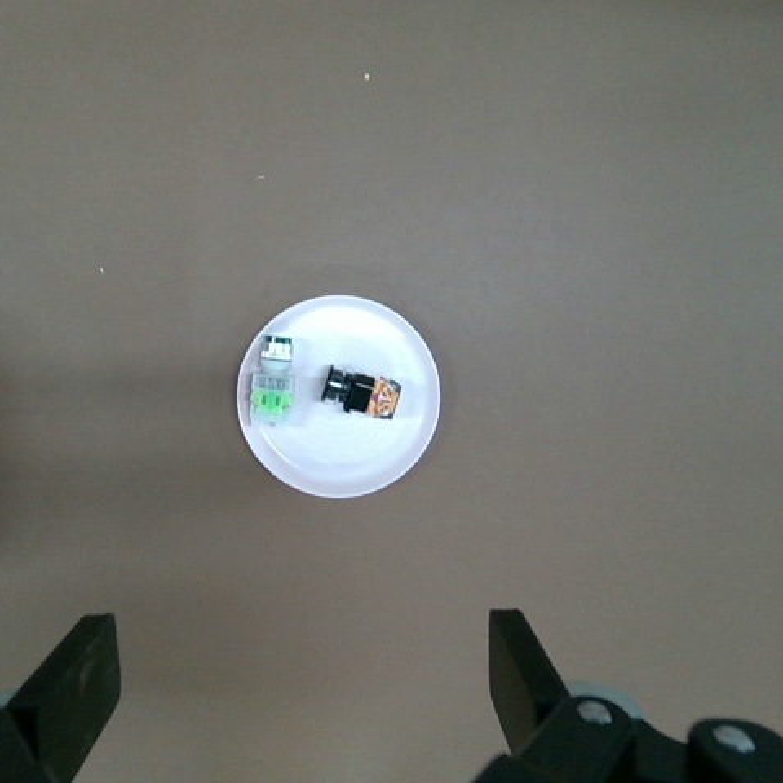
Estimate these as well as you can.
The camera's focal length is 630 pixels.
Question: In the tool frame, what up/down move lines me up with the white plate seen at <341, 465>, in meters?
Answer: Move 0.057 m down.

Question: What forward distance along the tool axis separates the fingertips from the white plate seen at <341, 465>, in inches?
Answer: 16.8 in from the fingertips.

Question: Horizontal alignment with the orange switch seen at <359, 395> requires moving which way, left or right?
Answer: That's right.

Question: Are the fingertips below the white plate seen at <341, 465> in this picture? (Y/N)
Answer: Y.

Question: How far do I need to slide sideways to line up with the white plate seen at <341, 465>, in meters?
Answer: Around 0.012 m to the right.

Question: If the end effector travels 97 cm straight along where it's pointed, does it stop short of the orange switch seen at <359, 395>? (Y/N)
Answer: N

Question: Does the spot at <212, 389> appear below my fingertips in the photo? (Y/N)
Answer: N.

